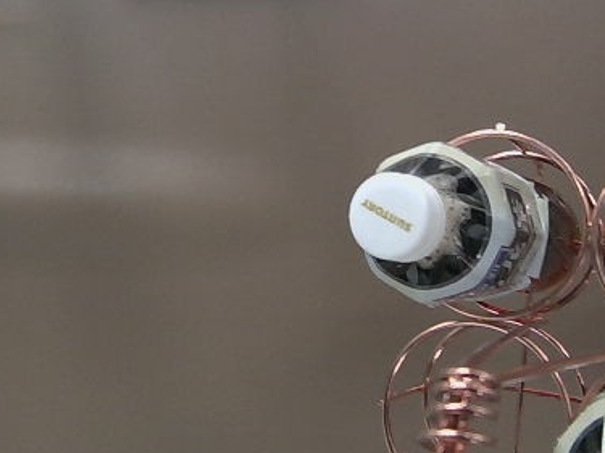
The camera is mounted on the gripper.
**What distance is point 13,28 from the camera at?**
Estimated at 64.6 cm.

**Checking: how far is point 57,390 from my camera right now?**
Depth: 61.2 cm.

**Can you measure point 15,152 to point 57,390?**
About 19.6 cm.

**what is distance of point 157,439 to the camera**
Close to 59.2 cm.

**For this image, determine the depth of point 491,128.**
Point 491,128 sits about 55.6 cm away.

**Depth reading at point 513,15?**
About 56.1 cm.

